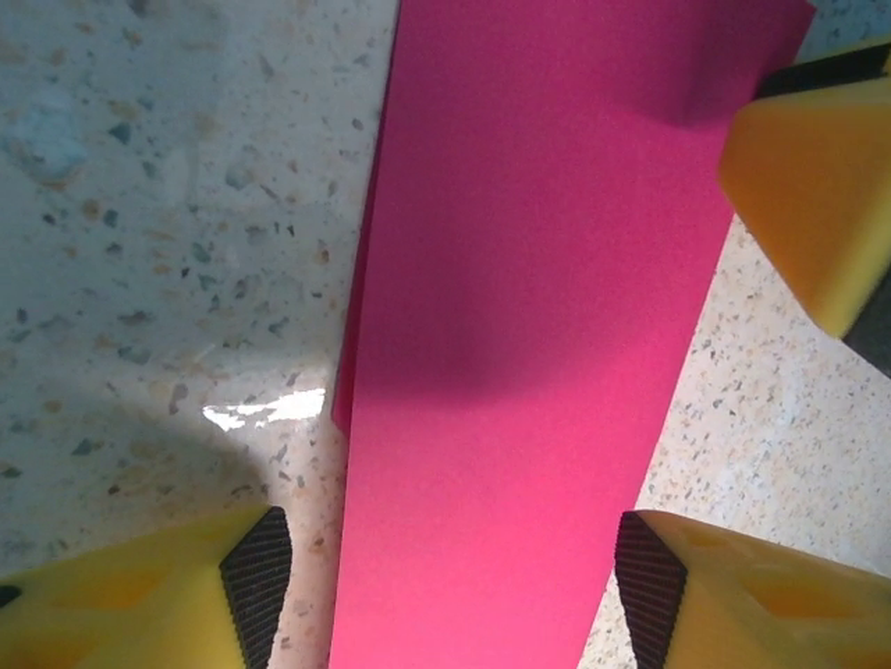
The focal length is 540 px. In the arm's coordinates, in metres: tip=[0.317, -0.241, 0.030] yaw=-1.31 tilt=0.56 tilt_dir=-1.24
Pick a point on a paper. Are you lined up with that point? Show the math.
Paper: at (529, 307)
Where the gripper would land: (400, 470)
Error right in the picture ≈ 0.030 m
Error up in the picture ≈ 0.029 m
Picture right, in the arm's axes = (cos(yaw), sin(yaw)) = (cos(-1.31), sin(-1.31)) = (0.258, -0.966)
Picture up, in the arm's axes = (-sin(yaw), cos(yaw)) = (0.966, 0.258)
Move = error right * picture right + error up * picture up = 0.030 * (0.258, -0.966) + 0.029 * (0.966, 0.258) = (0.036, -0.021) m
New position = tip + move = (0.317, -0.241) + (0.036, -0.021) = (0.353, -0.262) m
Distance to move = sqrt(0.036^2 + (-0.021)^2) = 0.042 m
Lined up (within 0.02 m)? 0.042 >= 0.02, so no
